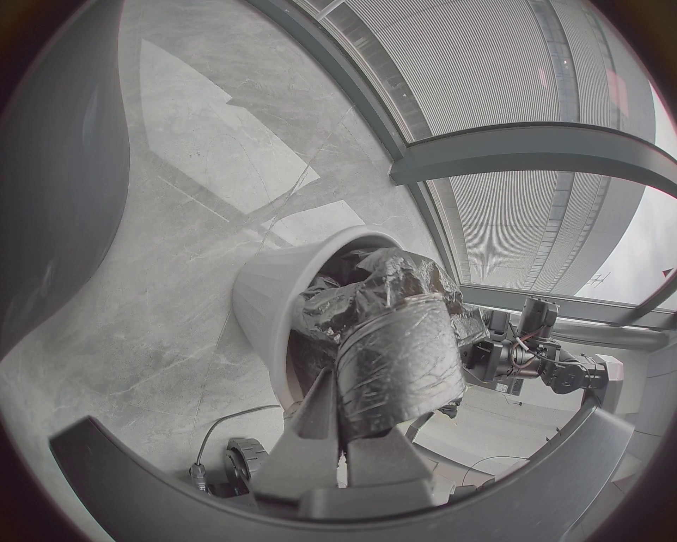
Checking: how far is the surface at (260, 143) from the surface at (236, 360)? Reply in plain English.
0.428 meters or so.
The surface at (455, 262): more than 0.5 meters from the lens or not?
yes
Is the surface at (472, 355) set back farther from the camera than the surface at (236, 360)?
no
